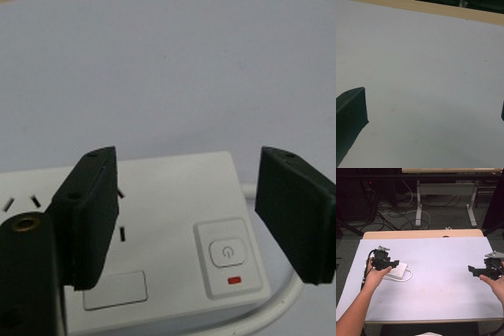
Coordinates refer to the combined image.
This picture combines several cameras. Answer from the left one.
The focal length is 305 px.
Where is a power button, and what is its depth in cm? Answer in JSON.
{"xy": [228, 252], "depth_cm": 15.3}
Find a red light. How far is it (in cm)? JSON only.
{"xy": [232, 282], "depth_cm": 14.7}
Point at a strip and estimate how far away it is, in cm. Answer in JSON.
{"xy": [164, 210], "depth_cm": 16.2}
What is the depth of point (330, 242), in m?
0.077
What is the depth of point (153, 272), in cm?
14.8
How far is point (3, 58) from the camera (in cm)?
23.2
